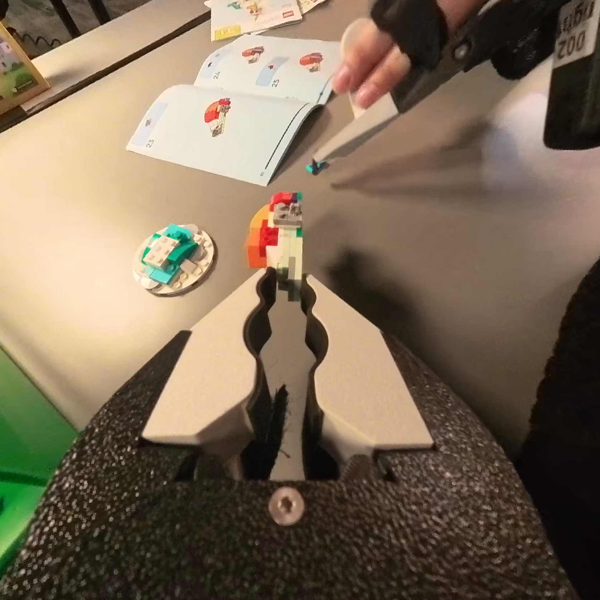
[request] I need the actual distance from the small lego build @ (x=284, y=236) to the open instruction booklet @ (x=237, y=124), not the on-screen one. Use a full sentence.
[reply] The Euclidean distance from the small lego build @ (x=284, y=236) to the open instruction booklet @ (x=237, y=124) measures 0.193 m.
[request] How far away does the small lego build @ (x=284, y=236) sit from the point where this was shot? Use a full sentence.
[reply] The small lego build @ (x=284, y=236) has a depth from the camera of 0.153 m.
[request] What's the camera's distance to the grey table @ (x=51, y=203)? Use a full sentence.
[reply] In this image, the depth of the grey table @ (x=51, y=203) is roughly 0.268 m.
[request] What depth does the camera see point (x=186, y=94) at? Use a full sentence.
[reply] The camera is separated from point (x=186, y=94) by 0.308 m.
